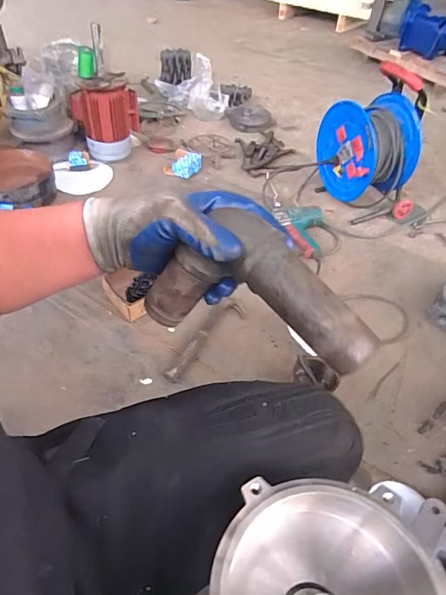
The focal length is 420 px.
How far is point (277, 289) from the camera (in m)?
0.344
